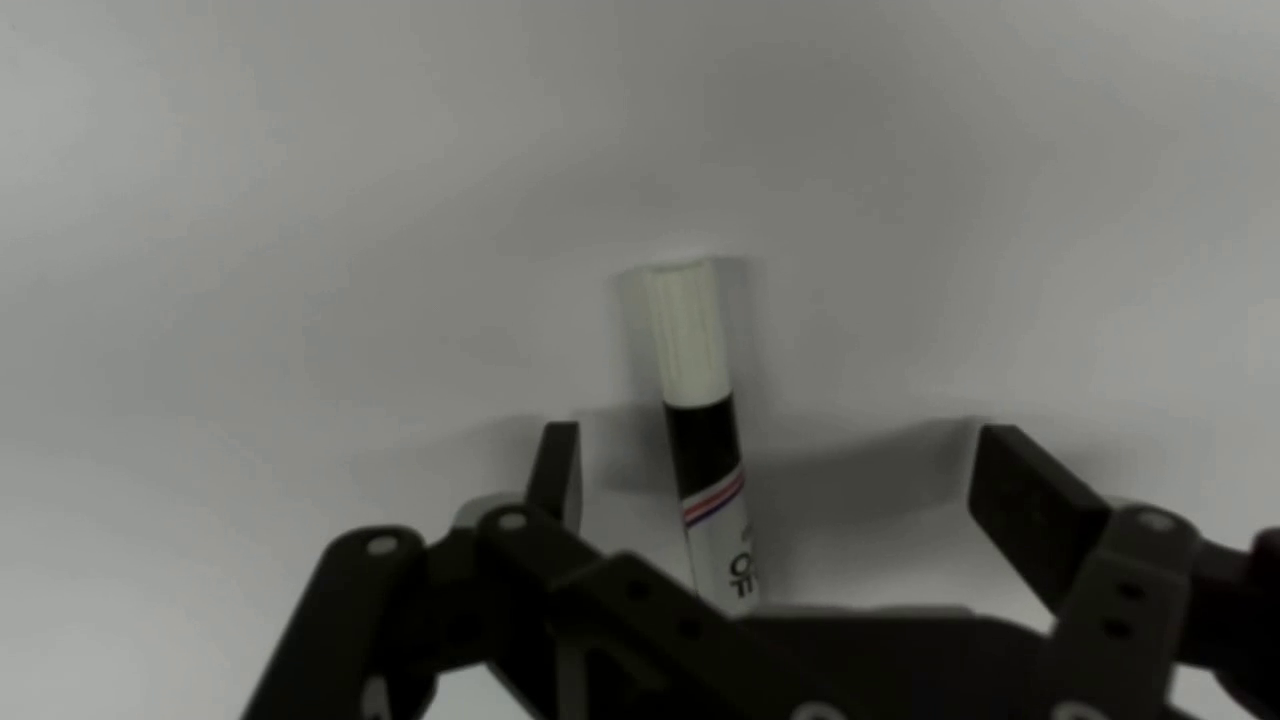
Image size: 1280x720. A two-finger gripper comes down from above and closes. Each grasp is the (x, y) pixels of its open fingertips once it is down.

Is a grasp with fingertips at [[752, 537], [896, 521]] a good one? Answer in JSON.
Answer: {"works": false, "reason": "finger_hits_object"}

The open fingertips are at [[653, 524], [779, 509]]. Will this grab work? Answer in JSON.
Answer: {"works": true}

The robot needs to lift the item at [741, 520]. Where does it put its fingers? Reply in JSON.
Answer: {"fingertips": [[620, 442], [786, 418]]}

